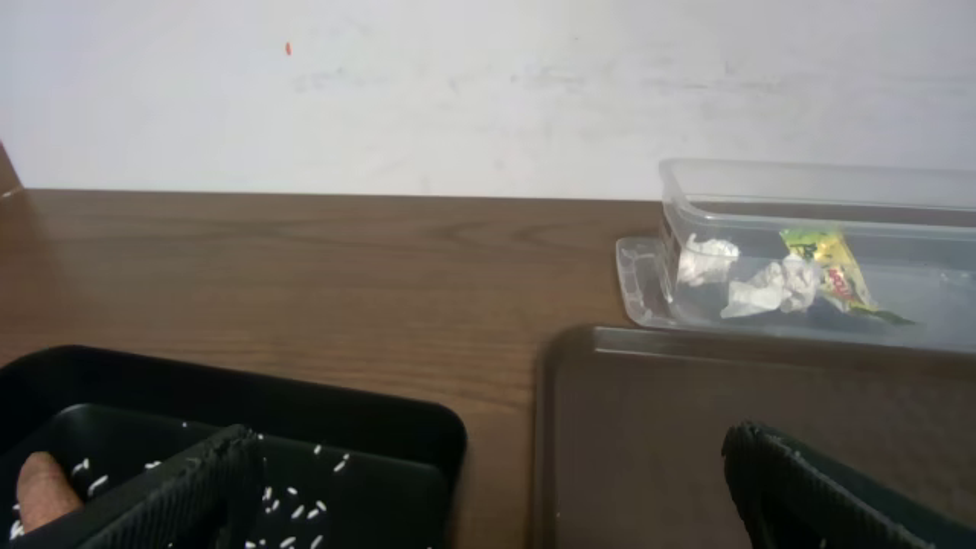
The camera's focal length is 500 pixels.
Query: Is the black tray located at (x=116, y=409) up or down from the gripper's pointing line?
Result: It's down.
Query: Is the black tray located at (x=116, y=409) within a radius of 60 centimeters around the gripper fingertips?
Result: yes
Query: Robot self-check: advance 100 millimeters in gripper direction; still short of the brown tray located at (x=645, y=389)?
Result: yes
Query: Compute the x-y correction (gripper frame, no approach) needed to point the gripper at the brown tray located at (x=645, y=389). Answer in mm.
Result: Move the gripper 106 millimeters right and 148 millimeters down.
